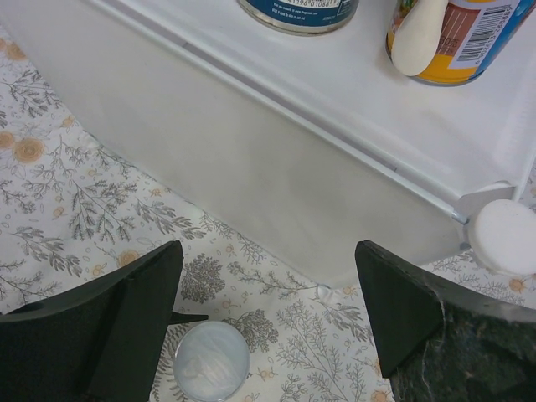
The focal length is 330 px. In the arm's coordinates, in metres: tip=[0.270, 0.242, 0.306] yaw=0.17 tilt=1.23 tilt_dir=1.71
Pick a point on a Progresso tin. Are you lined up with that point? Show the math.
Progresso tin: at (300, 17)
Where the gripper would land if lowered straight down: (249, 297)
Gap right in the picture ~ 0.016 m
Gap up in the picture ~ 0.130 m
Picture right, in the arm's axes = (cos(yaw), sin(yaw)) = (cos(0.17), sin(0.17)) = (0.986, 0.169)
Picture up, in the arm's axes = (-sin(yaw), cos(yaw)) = (-0.169, 0.986)
Move = gap right * picture right + gap up * picture up = 0.016 * (0.986, 0.169) + 0.130 * (-0.169, 0.986) = (-0.006, 0.131) m
Target = tip + move = (0.270, 0.242) + (-0.006, 0.131) = (0.264, 0.373) m
Distance to move = sqrt((-0.006)**2 + 0.131**2) = 0.131 m
Lined up (within 0.02 m)? 0.131 >= 0.02, so no
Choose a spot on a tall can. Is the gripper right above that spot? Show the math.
Tall can: at (479, 27)
Where the gripper would land if lowered straight down: (249, 297)
Gap right in the picture ~ 0.100 m
Gap up in the picture ~ 0.102 m
Picture right, in the arm's axes = (cos(yaw), sin(yaw)) = (cos(0.17), sin(0.17)) = (0.986, 0.169)
Picture up, in the arm's axes = (-sin(yaw), cos(yaw)) = (-0.169, 0.986)
Move = gap right * picture right + gap up * picture up = 0.100 * (0.986, 0.169) + 0.102 * (-0.169, 0.986) = (0.081, 0.117) m
Target = tip + move = (0.270, 0.242) + (0.081, 0.117) = (0.351, 0.359) m
Distance to move = sqrt(0.081**2 + 0.117**2) = 0.142 m
Lined up (within 0.02 m)? 0.142 >= 0.02, so no
